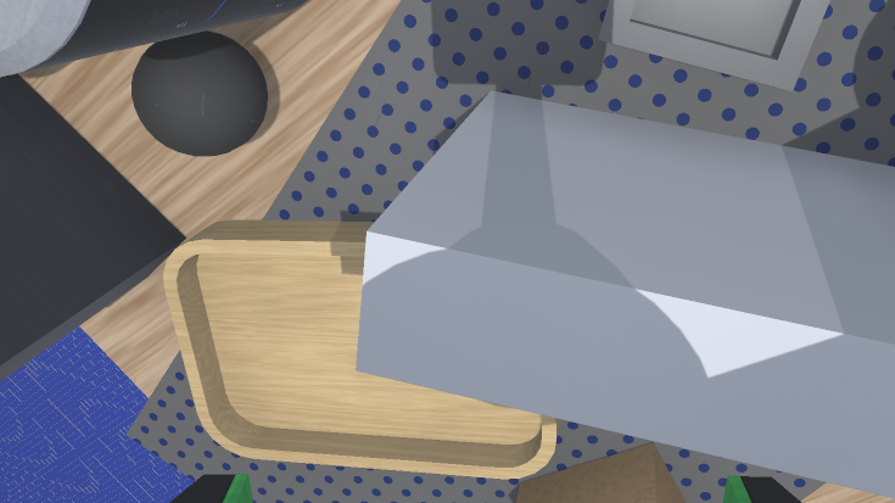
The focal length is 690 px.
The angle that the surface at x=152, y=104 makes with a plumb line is 79°.
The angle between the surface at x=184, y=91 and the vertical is 67°.
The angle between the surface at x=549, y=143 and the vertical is 0°.
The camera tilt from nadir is 29°.
